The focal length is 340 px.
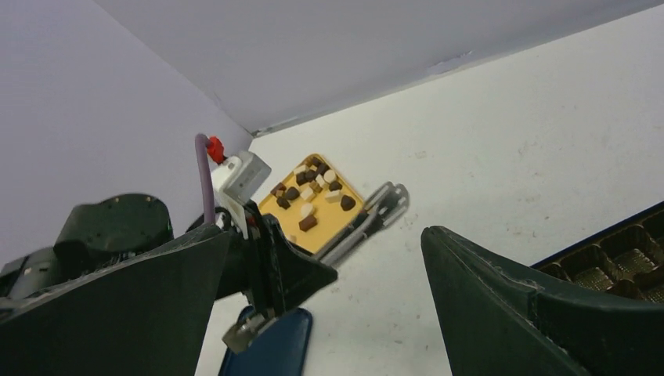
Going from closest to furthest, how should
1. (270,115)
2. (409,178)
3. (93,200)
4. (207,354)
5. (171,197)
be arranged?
(409,178)
(207,354)
(93,200)
(171,197)
(270,115)

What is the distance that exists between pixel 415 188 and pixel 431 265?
487mm

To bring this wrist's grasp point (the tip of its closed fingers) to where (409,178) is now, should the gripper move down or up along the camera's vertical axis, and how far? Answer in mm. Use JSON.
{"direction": "up", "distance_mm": 35}

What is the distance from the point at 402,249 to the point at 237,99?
71.4 cm

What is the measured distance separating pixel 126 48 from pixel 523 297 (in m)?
1.043

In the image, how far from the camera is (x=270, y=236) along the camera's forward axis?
12.03 inches

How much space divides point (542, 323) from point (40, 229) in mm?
894

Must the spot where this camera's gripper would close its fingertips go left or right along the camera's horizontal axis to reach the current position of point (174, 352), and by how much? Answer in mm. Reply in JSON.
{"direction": "left", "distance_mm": 44}

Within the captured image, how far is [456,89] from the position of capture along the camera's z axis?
68.9 cm

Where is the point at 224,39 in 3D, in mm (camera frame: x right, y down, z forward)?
(-261, -366, 836)

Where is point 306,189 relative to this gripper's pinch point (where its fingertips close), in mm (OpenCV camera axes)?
(-49, -14, 620)

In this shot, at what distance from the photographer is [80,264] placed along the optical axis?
22.9 centimetres

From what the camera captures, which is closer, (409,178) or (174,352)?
(174,352)

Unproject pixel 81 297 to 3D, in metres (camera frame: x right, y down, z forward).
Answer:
(-0.050, 0.022, 0.068)

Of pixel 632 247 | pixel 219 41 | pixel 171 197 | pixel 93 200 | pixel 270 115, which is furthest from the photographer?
pixel 270 115

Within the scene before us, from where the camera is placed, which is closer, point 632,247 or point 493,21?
point 632,247

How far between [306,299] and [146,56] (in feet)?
2.827

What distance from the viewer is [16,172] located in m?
0.666

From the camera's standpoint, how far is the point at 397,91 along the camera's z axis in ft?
2.638

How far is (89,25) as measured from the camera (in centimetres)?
80.2

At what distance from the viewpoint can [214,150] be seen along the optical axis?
0.307m

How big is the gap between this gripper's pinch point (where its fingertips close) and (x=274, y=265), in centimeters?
18.2

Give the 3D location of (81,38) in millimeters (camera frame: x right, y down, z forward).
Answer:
(-581, -349, 787)

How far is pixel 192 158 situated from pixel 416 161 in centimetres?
65.2

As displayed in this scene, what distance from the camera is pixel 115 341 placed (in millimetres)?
73

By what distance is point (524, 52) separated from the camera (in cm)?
63.9

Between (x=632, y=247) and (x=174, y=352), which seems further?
(x=632, y=247)
